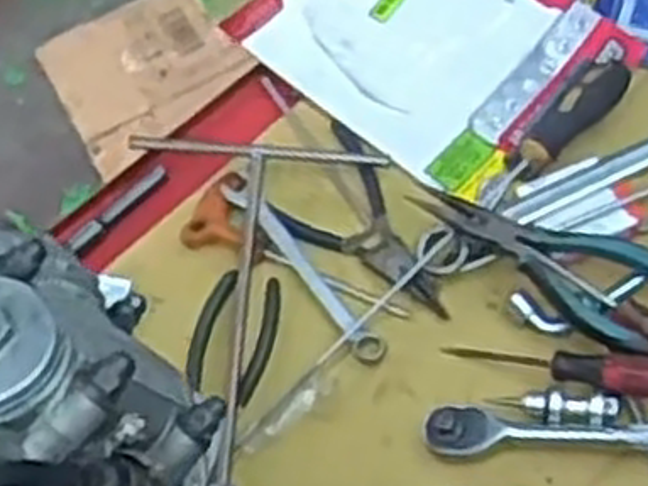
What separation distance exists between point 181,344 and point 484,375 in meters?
0.211

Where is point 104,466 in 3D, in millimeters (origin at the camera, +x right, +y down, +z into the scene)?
(-71, 72, 410)

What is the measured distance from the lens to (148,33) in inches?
73.02

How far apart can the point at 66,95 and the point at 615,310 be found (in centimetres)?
118.1

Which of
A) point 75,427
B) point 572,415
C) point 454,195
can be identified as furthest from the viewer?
point 454,195

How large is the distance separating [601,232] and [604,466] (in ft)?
0.546

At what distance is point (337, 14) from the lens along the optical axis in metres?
0.989

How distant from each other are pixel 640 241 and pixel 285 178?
257mm

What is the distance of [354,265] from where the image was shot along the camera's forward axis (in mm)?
887

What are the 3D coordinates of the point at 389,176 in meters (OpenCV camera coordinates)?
(0.048, -0.047, 0.910)

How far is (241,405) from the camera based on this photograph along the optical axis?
0.848 meters

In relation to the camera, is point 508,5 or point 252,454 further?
point 508,5

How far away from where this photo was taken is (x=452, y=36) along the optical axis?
3.202 ft

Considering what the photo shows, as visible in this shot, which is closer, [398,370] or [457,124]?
[398,370]

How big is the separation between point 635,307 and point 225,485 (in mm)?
293

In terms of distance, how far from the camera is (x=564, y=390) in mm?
815

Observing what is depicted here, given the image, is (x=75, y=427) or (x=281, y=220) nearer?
(x=75, y=427)

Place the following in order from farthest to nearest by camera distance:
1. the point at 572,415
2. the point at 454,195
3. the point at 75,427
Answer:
the point at 454,195
the point at 572,415
the point at 75,427

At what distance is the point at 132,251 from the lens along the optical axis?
92.3 cm

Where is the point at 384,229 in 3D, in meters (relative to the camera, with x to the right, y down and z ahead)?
(0.043, -0.009, 0.893)

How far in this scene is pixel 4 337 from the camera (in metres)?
0.423

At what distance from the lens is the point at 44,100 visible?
1.858m

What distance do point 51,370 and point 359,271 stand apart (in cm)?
47.3
